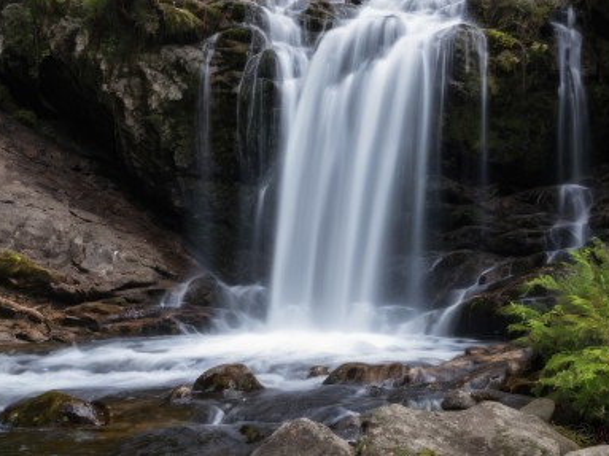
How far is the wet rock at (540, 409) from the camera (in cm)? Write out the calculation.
Endpoints: (521, 407), (551, 420)
True size: about 28.4 cm
Apparent size = sqrt((551 - 521)^2 + (420 - 407)^2) = 33 px
Focal length: about 710 px
Depth = focal length * true size / apparent size = 710 * 28.4 / 33 = 611.0 cm
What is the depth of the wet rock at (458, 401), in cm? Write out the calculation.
Endpoints: (440, 401), (477, 401)
True size: about 34.6 cm
Apparent size = 477 - 440 = 37 px
Depth = focal length * true size / apparent size = 710 * 34.6 / 37 = 663.9 cm
